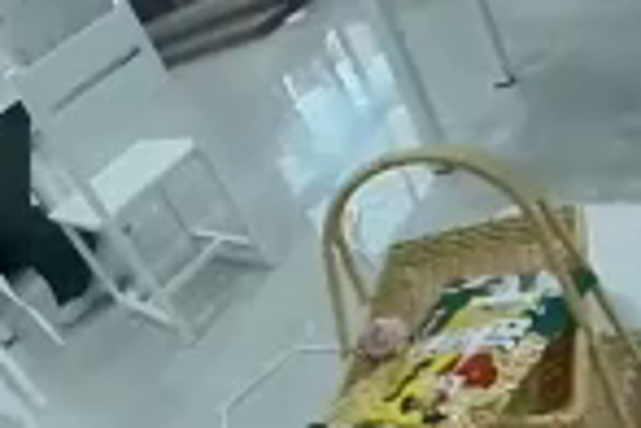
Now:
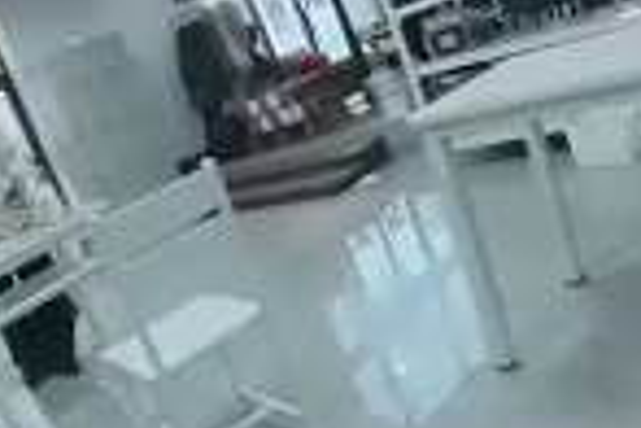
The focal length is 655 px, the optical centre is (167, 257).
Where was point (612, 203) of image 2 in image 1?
[538, 6]
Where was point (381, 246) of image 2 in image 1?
[318, 83]
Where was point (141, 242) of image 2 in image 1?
[66, 90]
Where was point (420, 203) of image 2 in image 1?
[351, 35]
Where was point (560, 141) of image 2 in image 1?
out of view
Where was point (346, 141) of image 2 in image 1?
out of view
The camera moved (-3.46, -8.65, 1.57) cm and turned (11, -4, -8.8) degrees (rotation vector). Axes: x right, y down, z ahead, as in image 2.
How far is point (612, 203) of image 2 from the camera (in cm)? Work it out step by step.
Same point in image 1: (538, 6)
Lens distortion: too large to triangulate
Depth by eye: about 237.7 cm
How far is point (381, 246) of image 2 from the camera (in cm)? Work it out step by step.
Same point in image 1: (318, 83)
Lens distortion: small
Corrected for the turn = (318, 83) rotated by (-11, 4, 8.8) degrees = (377, 238)
Parallax in y = 238 - 246 = -8 px, too small to triangulate
Depth by eye: about 310.2 cm
